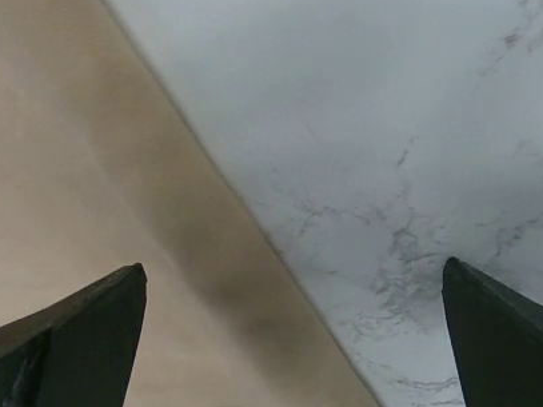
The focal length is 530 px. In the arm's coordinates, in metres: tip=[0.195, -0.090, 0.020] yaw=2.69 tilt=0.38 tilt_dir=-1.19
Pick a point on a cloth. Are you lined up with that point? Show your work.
Cloth: pixel (34, 163)
Where the gripper would land: (304, 247)
Error right in the image ≈ -0.088 m
Error up in the image ≈ 0.017 m
Image right, in the arm's axes = (cos(yaw), sin(yaw)) = (cos(2.69), sin(2.69)) = (-0.900, 0.436)
Image up, in the arm's axes = (-sin(yaw), cos(yaw)) = (-0.436, -0.900)
Move = error right × image right + error up × image up = -0.088 × (-0.900, 0.436) + 0.017 × (-0.436, -0.900) = (0.072, -0.054) m
New position = tip + move = (0.195, -0.090) + (0.072, -0.054) = (0.267, -0.144) m
Length of the move = √(0.072² + (-0.054)²) = 0.090 m
Lined up (within 0.02 m)? 0.090 ≥ 0.02, so no
